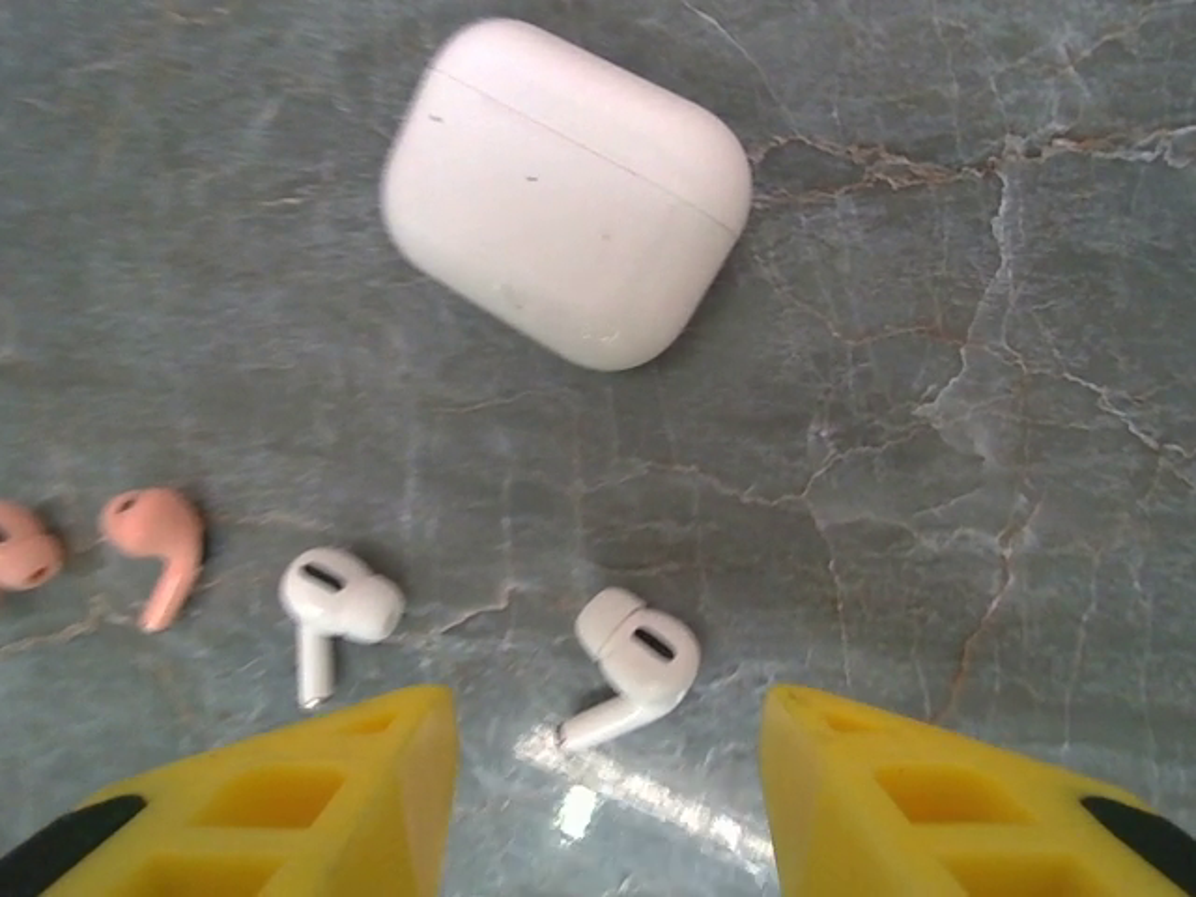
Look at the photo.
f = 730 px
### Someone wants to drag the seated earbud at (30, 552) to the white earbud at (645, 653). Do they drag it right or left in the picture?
right

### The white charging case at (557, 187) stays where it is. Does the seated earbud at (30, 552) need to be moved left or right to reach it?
right

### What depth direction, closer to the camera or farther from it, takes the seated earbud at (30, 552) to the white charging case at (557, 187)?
closer

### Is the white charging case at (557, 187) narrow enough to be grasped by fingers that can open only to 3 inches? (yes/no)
Yes

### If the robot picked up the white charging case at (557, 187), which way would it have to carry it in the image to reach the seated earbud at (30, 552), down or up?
down

